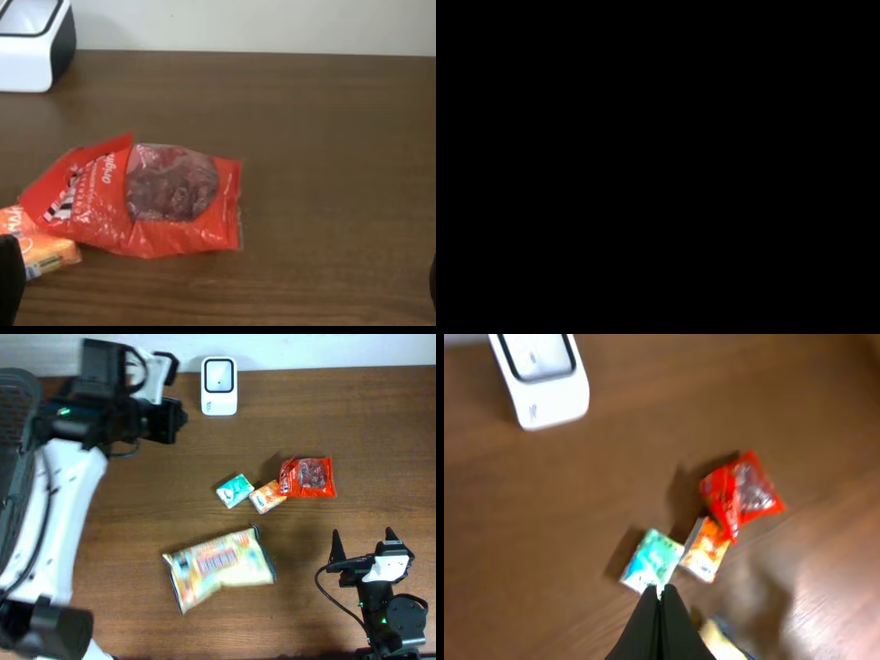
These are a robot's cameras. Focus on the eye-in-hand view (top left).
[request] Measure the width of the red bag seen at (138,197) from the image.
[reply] Something like 8.5 cm.
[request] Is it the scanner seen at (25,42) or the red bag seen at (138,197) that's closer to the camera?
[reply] The nearer one is the red bag.
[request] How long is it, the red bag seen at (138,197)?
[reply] Roughly 14.2 cm.
